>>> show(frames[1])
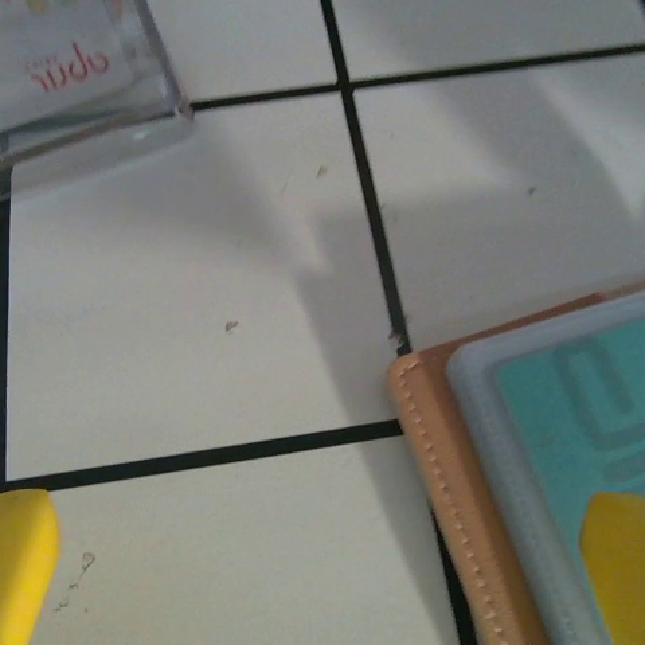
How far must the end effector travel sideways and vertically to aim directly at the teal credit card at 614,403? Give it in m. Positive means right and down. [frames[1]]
(0.066, -0.005)

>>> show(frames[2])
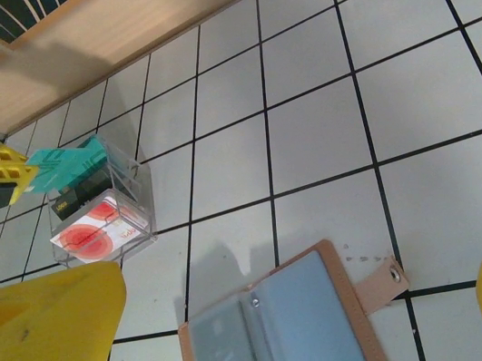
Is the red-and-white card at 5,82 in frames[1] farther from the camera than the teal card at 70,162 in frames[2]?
nope

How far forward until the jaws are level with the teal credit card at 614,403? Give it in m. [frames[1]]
0.029

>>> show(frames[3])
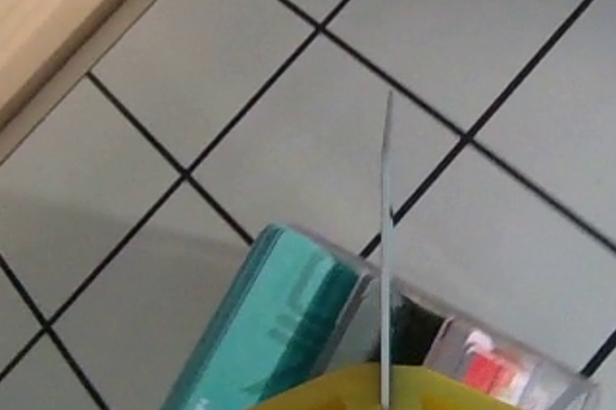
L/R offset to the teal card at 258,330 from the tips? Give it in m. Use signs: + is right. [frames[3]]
-0.038

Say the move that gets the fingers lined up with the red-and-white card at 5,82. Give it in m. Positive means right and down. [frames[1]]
(-0.081, -0.068)

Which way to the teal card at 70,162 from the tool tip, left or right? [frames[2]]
left

